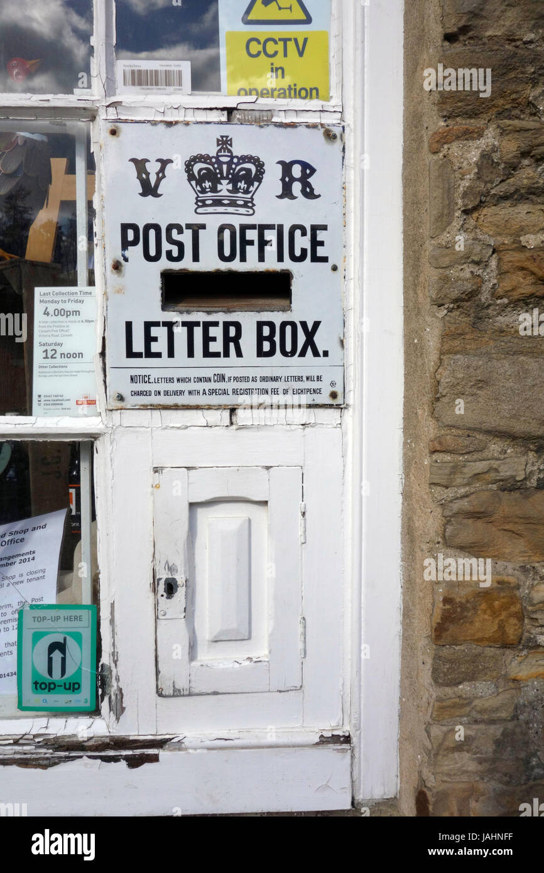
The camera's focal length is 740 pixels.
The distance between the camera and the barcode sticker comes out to 102 centimetres.
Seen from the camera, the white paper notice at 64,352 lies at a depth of 104 centimetres.
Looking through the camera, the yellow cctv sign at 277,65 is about 102 centimetres away.
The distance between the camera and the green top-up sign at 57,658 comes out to 105 centimetres.
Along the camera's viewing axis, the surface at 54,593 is 106 centimetres out.
